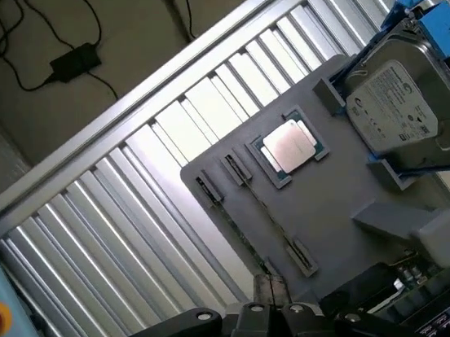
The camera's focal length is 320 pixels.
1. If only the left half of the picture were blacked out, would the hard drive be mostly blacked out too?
No.
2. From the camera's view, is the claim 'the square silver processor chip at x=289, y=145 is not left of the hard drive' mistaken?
Yes.
